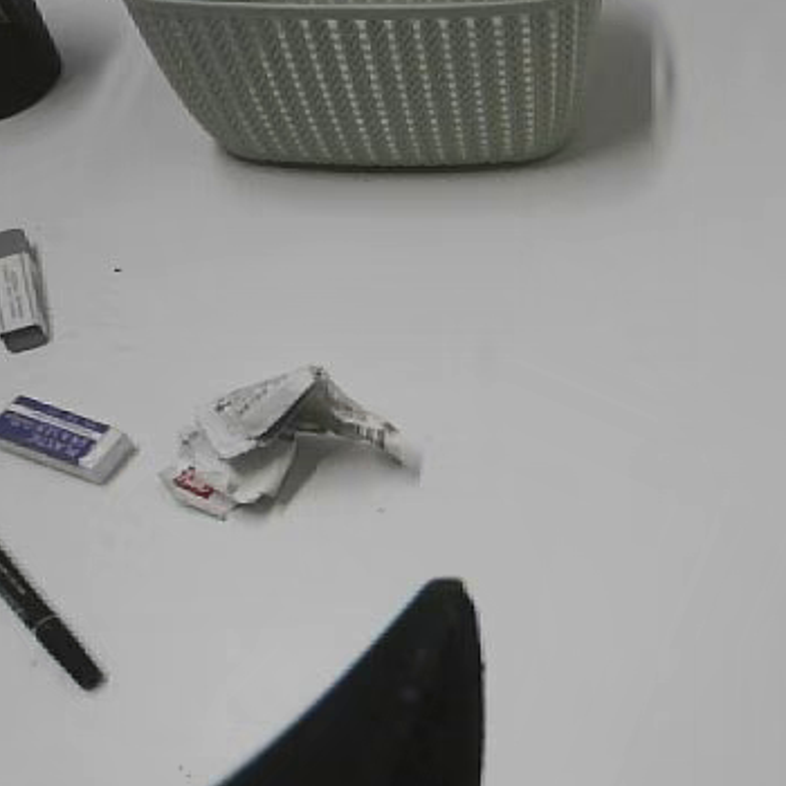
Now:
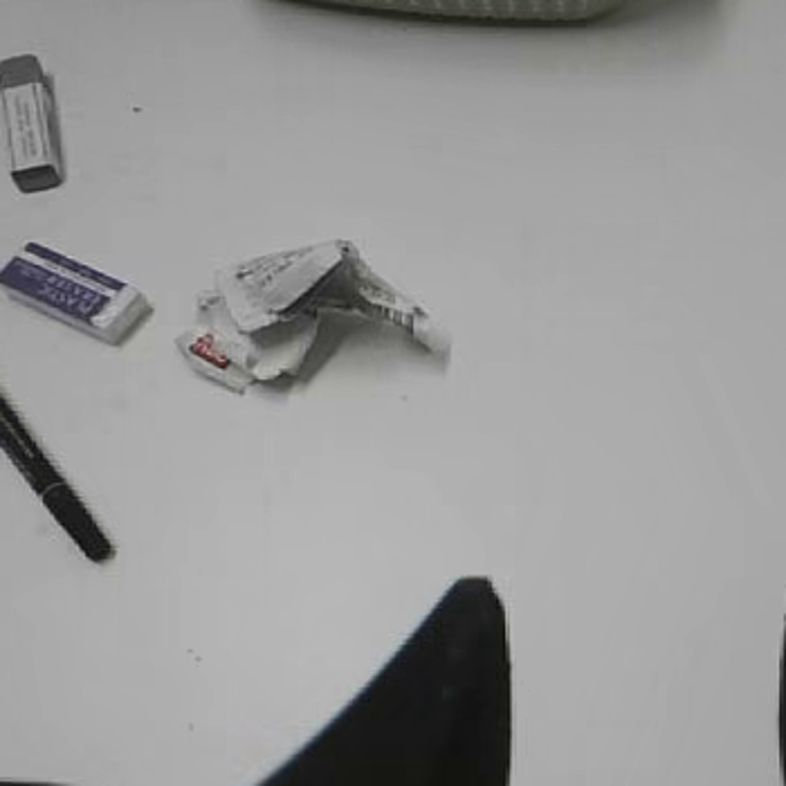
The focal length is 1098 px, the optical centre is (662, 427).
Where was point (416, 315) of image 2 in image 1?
[387, 430]
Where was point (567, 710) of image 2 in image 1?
out of view
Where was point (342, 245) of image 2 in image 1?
[314, 370]
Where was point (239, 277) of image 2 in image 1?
[218, 409]
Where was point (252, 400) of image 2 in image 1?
[234, 525]
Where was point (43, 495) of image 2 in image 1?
[36, 629]
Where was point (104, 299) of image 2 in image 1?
[90, 442]
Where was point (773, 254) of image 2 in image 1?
[720, 352]
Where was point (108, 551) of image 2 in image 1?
[100, 679]
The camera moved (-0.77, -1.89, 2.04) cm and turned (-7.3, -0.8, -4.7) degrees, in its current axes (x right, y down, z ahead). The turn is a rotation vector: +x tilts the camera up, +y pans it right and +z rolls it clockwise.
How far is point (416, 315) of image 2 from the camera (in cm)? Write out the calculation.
Match in image 1: (387, 430)
Lens distortion: small
Without the rotation = (387, 430) rotated by (7.3, 0.8, 4.7) degrees = (407, 268)
Parallax in y = 268 - 315 = -47 px
Pixels from centre = 268 - 427 = -159 px
Depth = (focal length * move down - pixels from centre * move ahead) / parallax = (1098 * (-1.89) - (-159) * 2.04) / (-47) = (-2075.22 - (-324.36)) / (-47) = -1750.86 / (-47) = 37.3 cm
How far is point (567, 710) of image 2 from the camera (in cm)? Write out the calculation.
Match in image 1: out of view, so can't triangulate
Estimated depth ~ 32.4 cm
